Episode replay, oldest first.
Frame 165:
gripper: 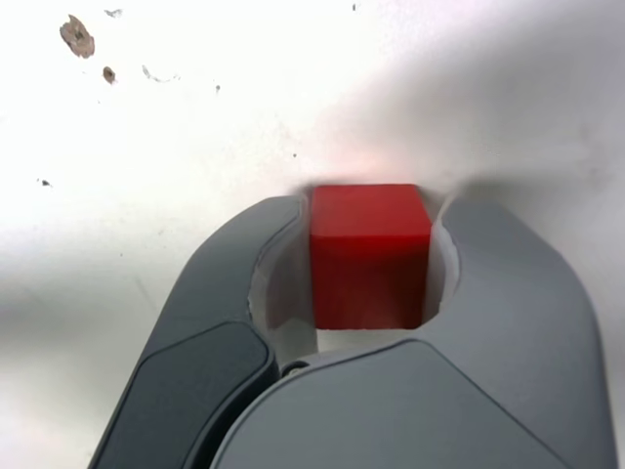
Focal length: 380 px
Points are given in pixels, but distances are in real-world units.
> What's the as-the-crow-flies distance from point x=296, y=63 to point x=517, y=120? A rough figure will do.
3 inches
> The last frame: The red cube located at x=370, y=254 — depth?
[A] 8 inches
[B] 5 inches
[B] 5 inches
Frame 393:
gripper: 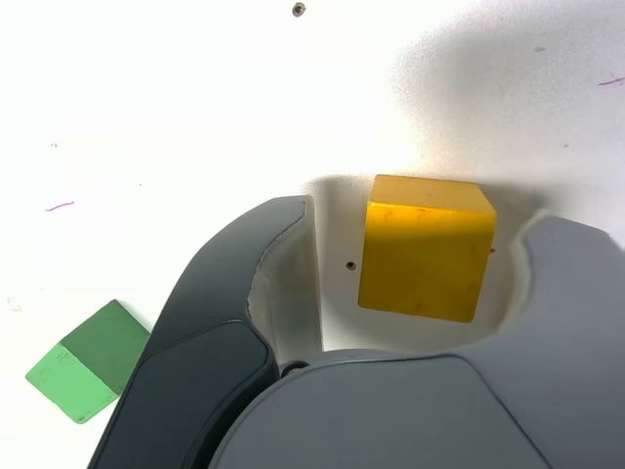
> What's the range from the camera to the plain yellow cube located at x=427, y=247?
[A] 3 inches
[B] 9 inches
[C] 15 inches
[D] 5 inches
[D] 5 inches
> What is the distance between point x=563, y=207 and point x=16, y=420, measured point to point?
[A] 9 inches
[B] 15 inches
[B] 15 inches
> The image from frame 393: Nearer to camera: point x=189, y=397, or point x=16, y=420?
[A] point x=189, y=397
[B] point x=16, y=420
[A] point x=189, y=397
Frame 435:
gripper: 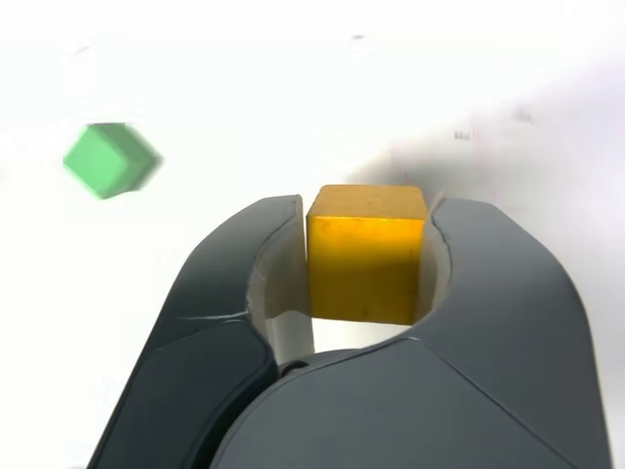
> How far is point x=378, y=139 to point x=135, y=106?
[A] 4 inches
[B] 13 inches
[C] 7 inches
[C] 7 inches
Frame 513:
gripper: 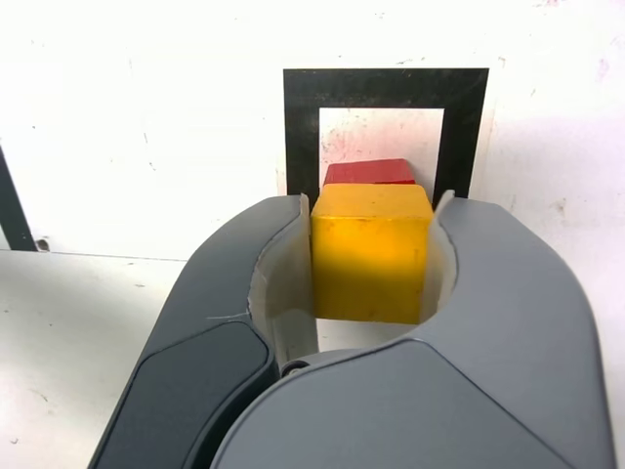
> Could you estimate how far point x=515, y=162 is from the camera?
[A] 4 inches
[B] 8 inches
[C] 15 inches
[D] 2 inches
[B] 8 inches
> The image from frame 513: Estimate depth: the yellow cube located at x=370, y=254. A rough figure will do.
5 inches
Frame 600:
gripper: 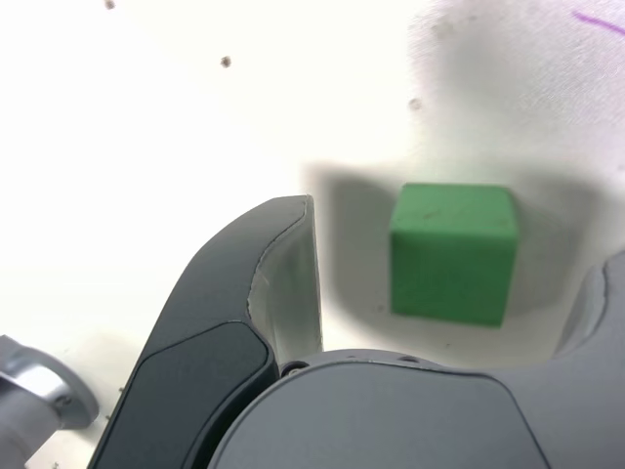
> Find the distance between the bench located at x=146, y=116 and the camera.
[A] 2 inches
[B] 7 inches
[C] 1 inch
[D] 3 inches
[B] 7 inches
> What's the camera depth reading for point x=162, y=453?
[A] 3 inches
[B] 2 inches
[B] 2 inches
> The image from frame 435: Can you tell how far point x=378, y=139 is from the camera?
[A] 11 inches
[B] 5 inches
[A] 11 inches
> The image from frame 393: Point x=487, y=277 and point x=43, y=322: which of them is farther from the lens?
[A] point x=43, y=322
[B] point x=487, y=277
[A] point x=43, y=322
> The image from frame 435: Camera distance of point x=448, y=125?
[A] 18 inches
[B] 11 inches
[B] 11 inches
